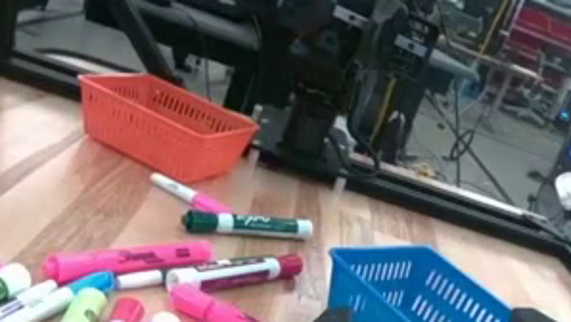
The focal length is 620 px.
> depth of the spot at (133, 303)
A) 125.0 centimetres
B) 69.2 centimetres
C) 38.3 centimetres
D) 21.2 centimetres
C
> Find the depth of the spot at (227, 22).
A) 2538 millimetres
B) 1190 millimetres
B
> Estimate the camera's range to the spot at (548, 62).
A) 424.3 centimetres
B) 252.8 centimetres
A
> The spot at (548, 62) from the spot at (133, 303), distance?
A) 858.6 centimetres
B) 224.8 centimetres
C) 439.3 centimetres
C
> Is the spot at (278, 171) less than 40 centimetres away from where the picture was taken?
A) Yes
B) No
B
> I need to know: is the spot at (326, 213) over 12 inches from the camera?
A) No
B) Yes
B
